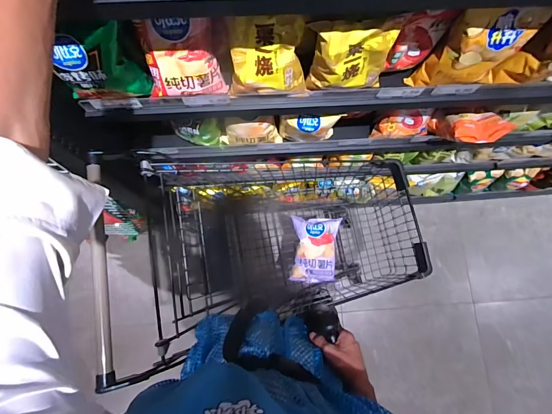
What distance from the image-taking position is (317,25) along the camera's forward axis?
1.606ft

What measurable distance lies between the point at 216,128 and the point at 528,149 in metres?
1.017

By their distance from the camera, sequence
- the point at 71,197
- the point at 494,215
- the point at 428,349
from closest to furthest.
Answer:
the point at 71,197
the point at 428,349
the point at 494,215

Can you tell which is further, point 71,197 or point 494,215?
point 494,215

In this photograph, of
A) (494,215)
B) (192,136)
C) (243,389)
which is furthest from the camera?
(494,215)

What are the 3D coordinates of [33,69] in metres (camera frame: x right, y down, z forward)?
(-0.195, -0.110, 0.260)

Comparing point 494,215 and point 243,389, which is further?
point 494,215

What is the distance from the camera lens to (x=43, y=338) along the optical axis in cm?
19.9

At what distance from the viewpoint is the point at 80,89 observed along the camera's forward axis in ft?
1.913

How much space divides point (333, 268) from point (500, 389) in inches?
41.06

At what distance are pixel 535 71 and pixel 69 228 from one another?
0.772m

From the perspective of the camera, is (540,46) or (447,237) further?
(447,237)

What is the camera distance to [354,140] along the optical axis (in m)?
0.924

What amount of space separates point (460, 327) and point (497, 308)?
18.6cm

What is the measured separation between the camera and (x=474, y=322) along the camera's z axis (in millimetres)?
1470

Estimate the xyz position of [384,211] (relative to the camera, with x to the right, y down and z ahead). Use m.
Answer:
(0.332, 0.013, 1.007)

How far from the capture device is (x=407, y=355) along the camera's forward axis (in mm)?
1472

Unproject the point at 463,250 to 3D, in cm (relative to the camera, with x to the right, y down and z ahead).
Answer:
(88.8, 20.6, 156.2)

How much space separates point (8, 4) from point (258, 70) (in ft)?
1.264

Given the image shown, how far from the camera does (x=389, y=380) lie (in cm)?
145.8

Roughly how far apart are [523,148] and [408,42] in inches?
30.15

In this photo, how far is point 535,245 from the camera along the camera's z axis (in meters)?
1.580

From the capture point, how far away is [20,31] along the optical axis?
0.818 ft
